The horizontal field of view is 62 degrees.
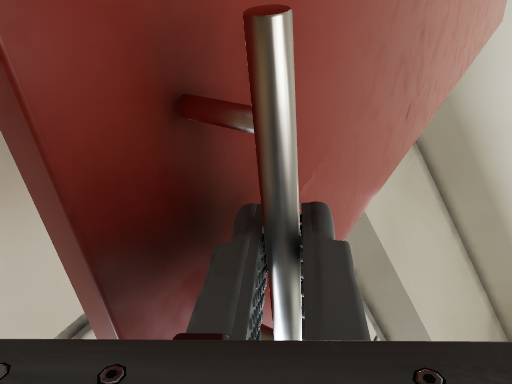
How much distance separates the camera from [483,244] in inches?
61.10

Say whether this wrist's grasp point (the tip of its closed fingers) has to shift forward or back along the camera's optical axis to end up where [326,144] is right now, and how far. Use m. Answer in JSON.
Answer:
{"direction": "forward", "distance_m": 0.076}

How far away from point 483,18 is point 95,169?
62.5 centimetres

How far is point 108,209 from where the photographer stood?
0.397 feet

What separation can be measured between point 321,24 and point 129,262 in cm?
13.8

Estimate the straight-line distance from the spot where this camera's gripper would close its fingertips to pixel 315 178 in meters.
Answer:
0.081

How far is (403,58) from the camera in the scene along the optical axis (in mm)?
319

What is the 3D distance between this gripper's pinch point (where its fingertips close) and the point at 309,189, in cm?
7.6

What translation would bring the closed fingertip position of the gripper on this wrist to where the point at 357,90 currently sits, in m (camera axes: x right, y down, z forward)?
(0.050, -0.074, 0.095)

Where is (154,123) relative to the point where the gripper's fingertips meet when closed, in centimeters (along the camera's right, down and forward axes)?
(-4.1, -3.3, -3.6)

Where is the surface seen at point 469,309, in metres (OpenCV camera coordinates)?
(0.763, 0.420, 1.525)

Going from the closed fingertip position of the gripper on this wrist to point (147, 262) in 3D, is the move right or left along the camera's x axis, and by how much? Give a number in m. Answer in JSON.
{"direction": "left", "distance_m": 0.047}

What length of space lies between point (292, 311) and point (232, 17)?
0.105m

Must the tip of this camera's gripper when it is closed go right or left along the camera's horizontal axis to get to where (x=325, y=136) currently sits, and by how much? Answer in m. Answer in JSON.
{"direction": "right", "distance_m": 0.027}

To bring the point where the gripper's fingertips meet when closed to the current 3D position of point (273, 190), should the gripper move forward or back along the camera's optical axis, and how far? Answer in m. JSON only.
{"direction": "back", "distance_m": 0.039}

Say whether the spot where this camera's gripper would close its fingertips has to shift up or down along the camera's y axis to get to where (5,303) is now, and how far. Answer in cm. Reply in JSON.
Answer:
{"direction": "down", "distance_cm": 13.5}

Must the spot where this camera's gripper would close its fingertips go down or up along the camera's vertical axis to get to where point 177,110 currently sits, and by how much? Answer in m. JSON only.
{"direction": "up", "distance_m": 0.038}

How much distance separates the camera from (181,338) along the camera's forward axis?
0.297 ft

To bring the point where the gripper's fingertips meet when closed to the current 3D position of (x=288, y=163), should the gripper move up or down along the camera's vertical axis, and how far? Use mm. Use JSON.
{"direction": "up", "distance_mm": 21}

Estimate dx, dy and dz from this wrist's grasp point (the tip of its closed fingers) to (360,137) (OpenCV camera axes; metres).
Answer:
(0.059, -0.049, 0.121)
